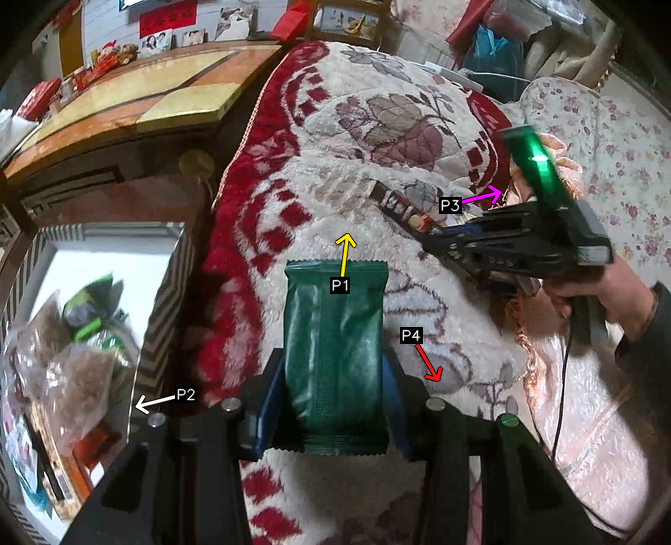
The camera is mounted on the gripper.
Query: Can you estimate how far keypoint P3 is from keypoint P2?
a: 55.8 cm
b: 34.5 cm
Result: a: 55.8 cm
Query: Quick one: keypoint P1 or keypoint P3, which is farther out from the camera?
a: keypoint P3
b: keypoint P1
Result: a: keypoint P3
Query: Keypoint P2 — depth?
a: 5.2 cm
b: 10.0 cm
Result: b: 10.0 cm
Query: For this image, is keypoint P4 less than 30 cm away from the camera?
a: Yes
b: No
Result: a: Yes
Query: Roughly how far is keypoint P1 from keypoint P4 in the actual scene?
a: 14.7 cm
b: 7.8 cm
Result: a: 14.7 cm
